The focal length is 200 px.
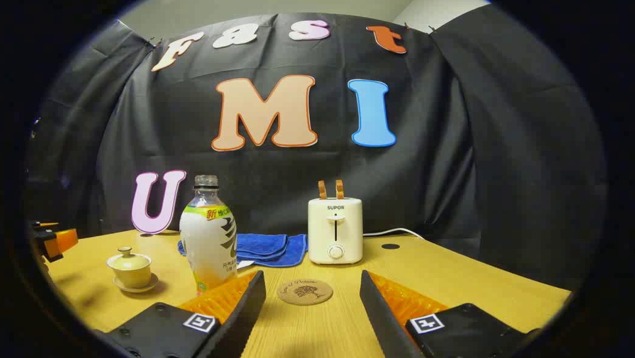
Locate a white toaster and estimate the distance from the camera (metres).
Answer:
[335, 230], 0.401 metres

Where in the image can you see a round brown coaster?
(305,291)

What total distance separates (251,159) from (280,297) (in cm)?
49.6

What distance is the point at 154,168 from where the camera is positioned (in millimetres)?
611

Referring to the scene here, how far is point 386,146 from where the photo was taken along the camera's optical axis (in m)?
0.648

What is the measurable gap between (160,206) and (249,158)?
1.530 feet

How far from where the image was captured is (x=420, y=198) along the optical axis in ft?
2.062

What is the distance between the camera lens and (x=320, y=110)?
62.6cm

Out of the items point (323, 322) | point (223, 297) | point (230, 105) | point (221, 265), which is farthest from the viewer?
point (230, 105)

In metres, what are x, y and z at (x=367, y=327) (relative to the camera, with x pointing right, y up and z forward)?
(0.063, -0.204, 0.166)

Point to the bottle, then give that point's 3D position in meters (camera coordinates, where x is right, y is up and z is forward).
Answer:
(207, 235), at (-0.103, -0.058, 0.154)

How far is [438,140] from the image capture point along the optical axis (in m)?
0.626

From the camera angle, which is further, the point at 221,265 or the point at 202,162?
the point at 202,162

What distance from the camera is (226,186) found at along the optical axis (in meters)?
0.629

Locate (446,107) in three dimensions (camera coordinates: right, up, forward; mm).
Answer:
(524, 341, 618)

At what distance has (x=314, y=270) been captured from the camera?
371mm

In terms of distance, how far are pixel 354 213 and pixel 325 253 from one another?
0.117 metres

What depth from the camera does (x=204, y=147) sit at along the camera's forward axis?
617 mm

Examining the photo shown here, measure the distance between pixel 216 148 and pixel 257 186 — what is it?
0.684 ft
